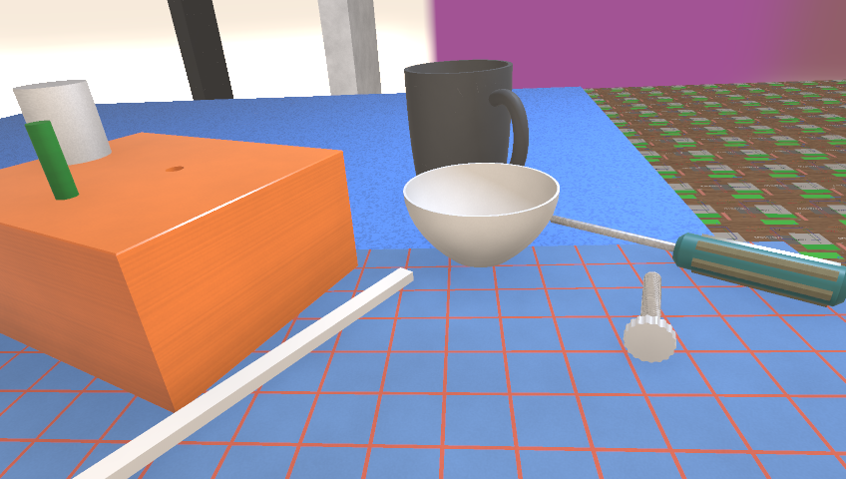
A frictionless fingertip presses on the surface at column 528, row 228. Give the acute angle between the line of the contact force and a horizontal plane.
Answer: 18°
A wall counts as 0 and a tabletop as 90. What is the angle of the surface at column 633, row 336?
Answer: 0°
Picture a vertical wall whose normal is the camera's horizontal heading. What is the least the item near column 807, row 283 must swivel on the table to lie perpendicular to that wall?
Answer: 48°
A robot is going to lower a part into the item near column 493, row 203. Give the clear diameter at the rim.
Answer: 8.4 centimetres
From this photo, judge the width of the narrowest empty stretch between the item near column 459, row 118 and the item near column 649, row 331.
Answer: 11.4 centimetres
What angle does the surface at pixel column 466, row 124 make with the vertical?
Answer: 2°
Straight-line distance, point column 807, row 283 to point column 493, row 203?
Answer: 16.4 centimetres
